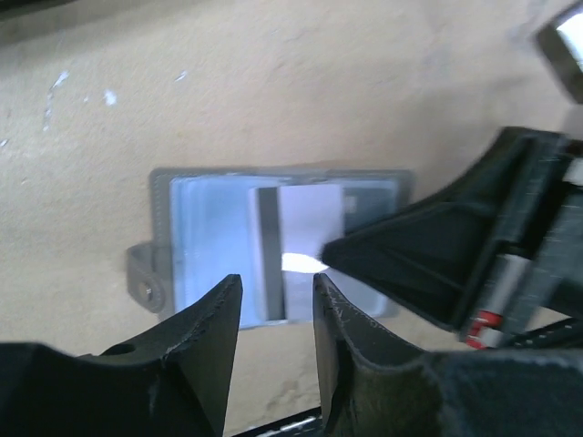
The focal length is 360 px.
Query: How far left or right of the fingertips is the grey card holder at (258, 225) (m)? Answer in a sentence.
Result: The left/right displacement of the grey card holder at (258, 225) relative to the tool tip is 0.014 metres left.
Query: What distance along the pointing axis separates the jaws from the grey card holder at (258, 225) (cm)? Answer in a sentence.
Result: Ignoring sideways offset, the grey card holder at (258, 225) is ahead of the fingertips along the gripper's pointing direction by 5.9 centimetres.
